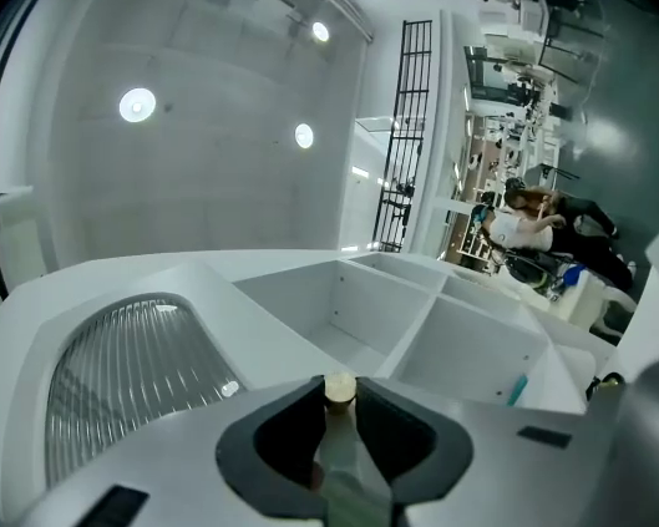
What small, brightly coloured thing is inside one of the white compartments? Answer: A teal object
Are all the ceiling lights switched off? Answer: No, they are lit
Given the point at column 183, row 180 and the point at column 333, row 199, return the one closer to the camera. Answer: That would be the point at column 183, row 180.
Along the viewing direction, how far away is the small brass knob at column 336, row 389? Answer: Approximately 0.09 metres.
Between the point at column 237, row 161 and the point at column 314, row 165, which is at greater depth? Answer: The point at column 314, row 165 is further away.
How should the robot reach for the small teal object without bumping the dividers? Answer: Lower the gripper from the open side
